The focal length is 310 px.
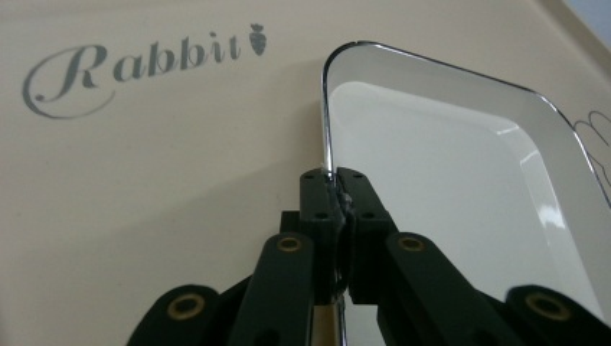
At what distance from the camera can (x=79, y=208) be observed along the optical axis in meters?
0.101

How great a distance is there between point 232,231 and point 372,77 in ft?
0.332

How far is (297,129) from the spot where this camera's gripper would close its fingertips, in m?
0.039

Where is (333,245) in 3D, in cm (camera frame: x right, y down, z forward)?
(0.7, 1.8, 7.5)

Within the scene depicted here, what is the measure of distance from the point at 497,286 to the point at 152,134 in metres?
0.145

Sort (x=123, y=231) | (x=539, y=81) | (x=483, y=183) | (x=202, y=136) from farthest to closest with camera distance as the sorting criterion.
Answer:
(x=539, y=81) → (x=483, y=183) → (x=202, y=136) → (x=123, y=231)

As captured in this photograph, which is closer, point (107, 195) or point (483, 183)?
point (107, 195)

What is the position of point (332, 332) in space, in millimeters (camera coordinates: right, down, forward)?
(8, 46, 90)

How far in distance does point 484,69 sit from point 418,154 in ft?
0.326

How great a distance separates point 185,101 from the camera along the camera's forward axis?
0.127 m

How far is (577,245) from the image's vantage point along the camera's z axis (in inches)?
5.91

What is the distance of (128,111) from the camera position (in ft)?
0.389

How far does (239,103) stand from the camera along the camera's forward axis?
0.442 ft

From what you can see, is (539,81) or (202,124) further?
(539,81)

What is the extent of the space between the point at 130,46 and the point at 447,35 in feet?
0.604

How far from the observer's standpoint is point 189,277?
0.102 metres

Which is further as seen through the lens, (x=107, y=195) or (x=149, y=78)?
(x=149, y=78)

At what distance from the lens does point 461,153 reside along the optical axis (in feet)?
0.522

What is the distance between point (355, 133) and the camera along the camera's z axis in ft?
0.452

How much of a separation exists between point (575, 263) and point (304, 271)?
15.5 cm

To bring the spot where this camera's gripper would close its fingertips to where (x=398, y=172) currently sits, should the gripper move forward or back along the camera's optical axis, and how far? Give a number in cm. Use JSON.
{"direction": "forward", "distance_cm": 2.1}

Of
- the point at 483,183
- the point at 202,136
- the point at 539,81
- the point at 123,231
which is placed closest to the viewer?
the point at 123,231

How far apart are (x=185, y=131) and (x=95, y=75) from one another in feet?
0.133

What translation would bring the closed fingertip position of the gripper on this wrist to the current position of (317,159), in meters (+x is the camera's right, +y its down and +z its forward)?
(-0.005, -0.012, 0.022)

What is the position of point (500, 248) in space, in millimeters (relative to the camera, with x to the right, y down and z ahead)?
(84, 33, 133)

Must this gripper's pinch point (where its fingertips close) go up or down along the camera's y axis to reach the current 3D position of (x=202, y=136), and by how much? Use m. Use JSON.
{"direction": "up", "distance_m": 0.021}

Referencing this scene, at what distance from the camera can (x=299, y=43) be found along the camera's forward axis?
15.9cm
